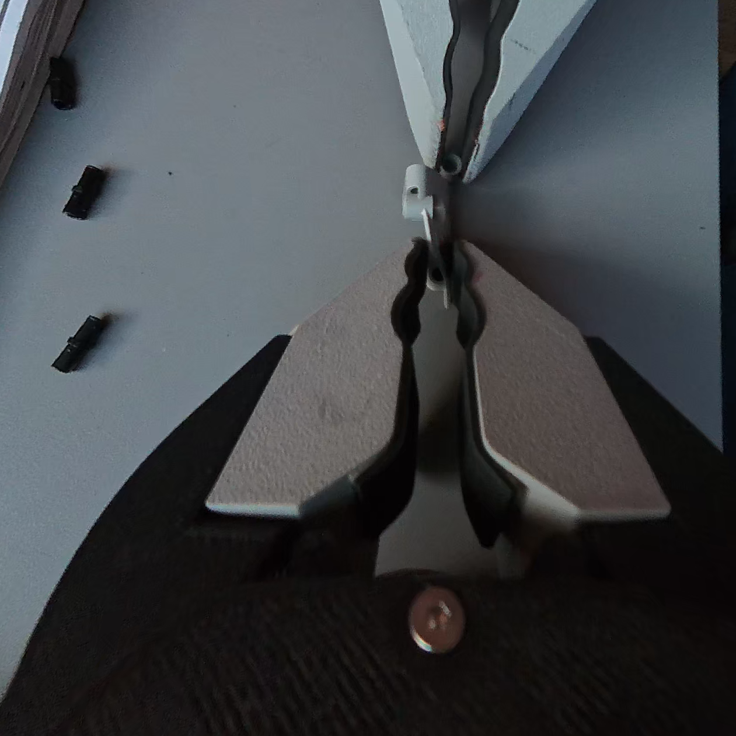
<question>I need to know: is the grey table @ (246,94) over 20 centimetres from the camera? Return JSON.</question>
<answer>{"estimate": false}</answer>
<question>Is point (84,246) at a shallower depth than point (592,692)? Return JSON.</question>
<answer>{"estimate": false}</answer>
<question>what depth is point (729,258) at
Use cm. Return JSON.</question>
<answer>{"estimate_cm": 16.0}</answer>
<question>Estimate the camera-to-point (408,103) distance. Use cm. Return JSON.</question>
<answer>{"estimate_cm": 13.3}</answer>
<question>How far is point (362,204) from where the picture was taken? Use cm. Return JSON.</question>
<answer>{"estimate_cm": 15.1}</answer>
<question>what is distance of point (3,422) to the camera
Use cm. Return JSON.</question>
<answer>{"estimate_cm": 14.6}</answer>
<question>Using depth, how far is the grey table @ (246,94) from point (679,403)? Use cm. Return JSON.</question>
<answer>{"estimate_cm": 17.8}</answer>
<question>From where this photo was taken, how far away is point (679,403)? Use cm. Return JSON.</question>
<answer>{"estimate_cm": 14.6}</answer>
